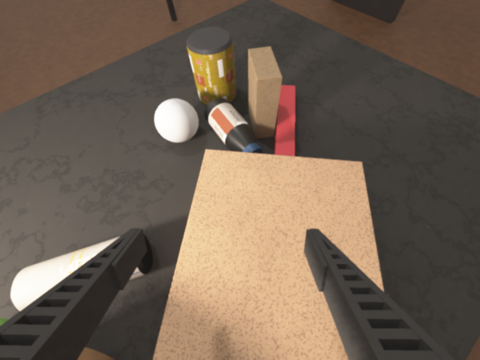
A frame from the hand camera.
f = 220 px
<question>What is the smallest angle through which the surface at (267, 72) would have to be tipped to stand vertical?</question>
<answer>Around 90°</answer>
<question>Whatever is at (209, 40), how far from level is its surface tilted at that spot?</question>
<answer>Around 0°</answer>
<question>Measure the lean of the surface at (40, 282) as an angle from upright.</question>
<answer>Around 80°</answer>
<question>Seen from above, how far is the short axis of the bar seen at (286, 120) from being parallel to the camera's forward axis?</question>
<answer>Around 83°</answer>
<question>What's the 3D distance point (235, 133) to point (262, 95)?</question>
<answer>Around 0.066 m</answer>
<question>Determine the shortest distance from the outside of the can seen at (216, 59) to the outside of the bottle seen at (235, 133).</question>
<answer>Around 0.024 m</answer>
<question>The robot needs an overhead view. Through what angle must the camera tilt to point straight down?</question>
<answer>Around 30°</answer>
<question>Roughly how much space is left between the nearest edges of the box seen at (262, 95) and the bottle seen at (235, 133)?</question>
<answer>Around 0.007 m</answer>
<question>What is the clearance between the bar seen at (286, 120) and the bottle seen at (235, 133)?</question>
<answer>Around 0.020 m</answer>
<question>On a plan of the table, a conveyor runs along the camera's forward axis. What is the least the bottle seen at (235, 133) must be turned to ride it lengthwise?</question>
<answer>Around 28°</answer>
